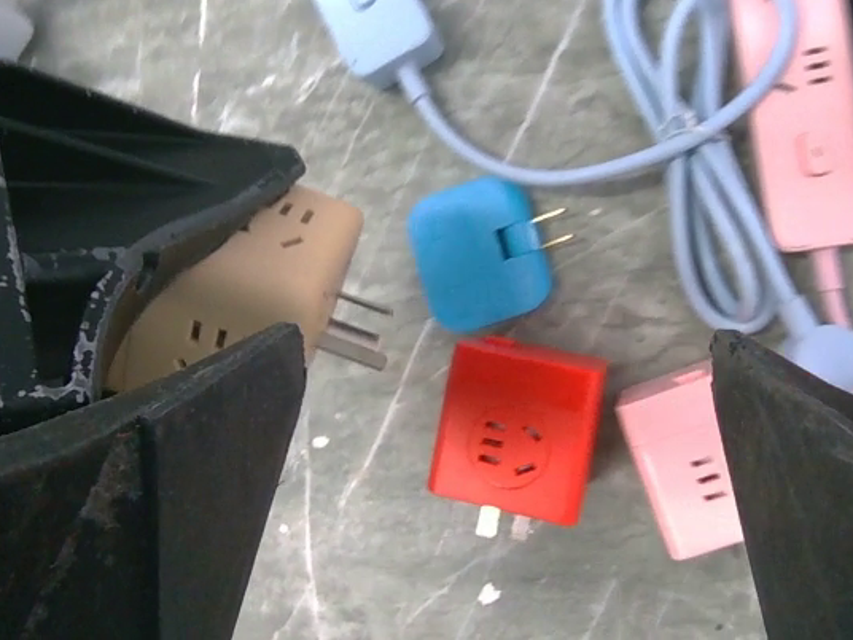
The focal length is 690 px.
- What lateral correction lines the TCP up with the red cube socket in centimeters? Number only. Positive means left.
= -0.4
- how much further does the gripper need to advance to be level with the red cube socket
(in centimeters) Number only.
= 4.7
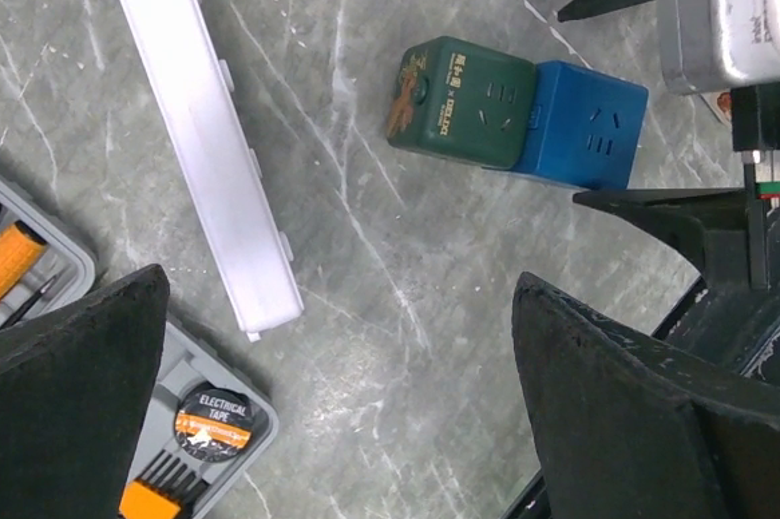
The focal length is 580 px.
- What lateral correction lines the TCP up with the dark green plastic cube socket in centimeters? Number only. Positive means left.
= -5.5
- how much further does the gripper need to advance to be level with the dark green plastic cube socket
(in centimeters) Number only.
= 14.7
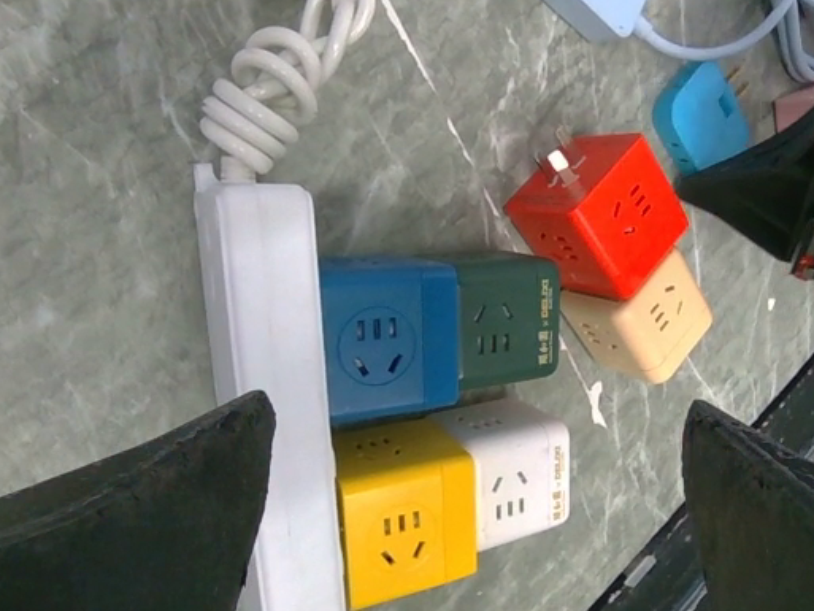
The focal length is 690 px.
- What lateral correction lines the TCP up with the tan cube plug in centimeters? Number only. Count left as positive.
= -7.4
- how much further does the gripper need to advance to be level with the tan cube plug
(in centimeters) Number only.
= 14.3
